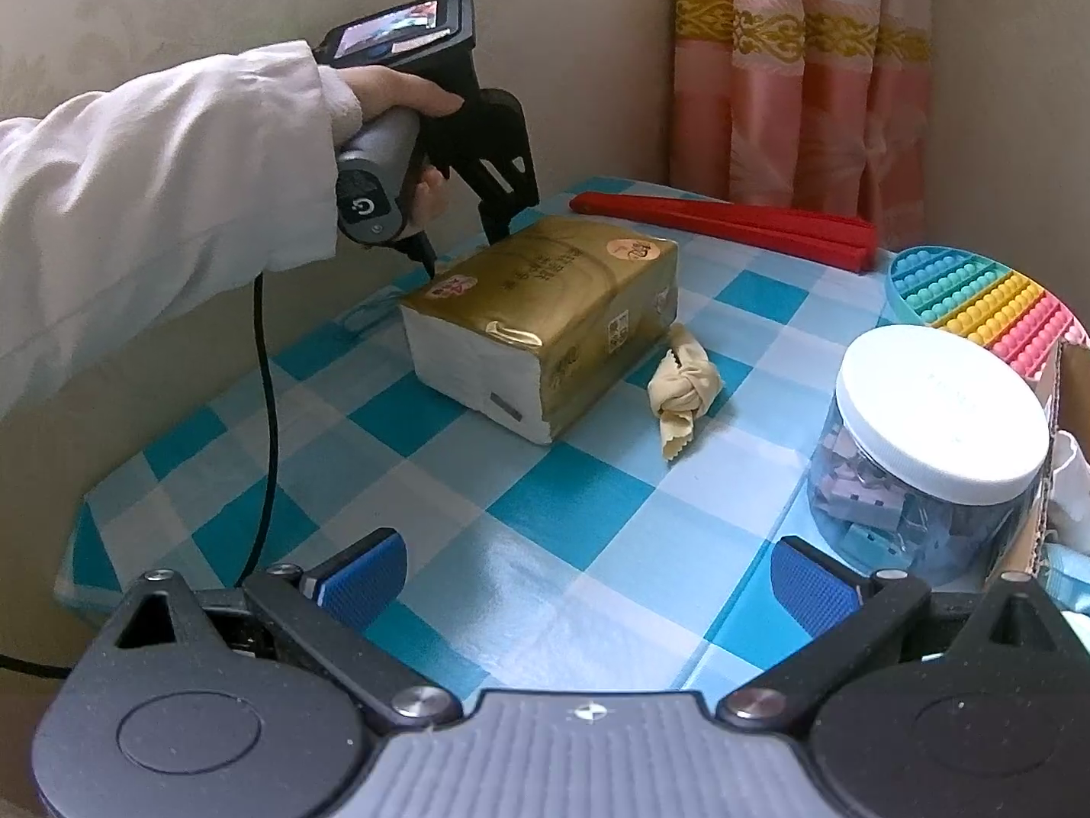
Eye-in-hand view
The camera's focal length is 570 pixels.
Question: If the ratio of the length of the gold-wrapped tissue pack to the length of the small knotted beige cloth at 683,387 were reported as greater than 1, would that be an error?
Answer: no

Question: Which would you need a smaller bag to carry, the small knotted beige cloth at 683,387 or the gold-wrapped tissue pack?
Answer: the small knotted beige cloth

